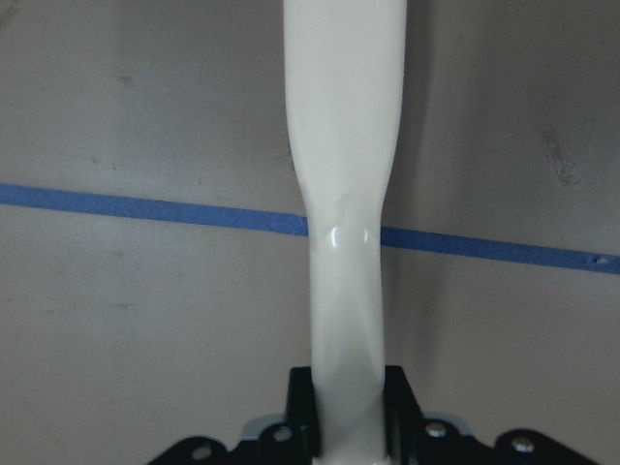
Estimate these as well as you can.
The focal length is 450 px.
> Farther one, the surface at (69, 398) or the surface at (138, 46)?
The surface at (69, 398).
> how far is the surface at (513, 25) from the surface at (330, 136) in real life
124mm.
> What distance separates the surface at (174, 451) from the camera?
105mm.
> How far is the surface at (201, 433) from where the picture was taken?
249mm.
